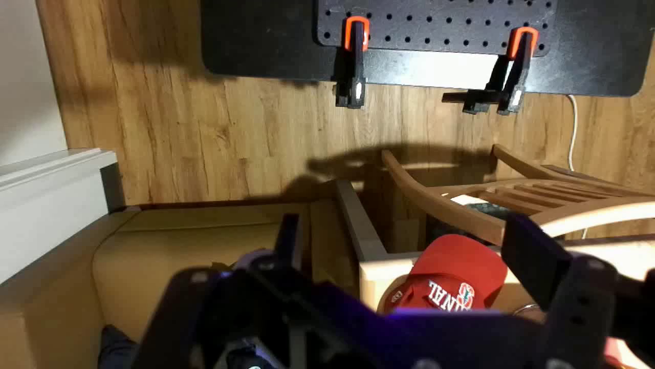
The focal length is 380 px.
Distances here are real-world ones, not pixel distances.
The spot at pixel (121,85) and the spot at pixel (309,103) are 0.65 meters apart.
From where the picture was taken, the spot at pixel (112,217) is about 1.21 meters away.
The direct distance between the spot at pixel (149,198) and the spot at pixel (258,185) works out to 0.40 meters.
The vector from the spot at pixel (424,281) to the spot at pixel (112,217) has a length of 1.03 meters.
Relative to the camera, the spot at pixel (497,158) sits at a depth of 1.48 meters.
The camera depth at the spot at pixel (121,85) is 1.30 meters.
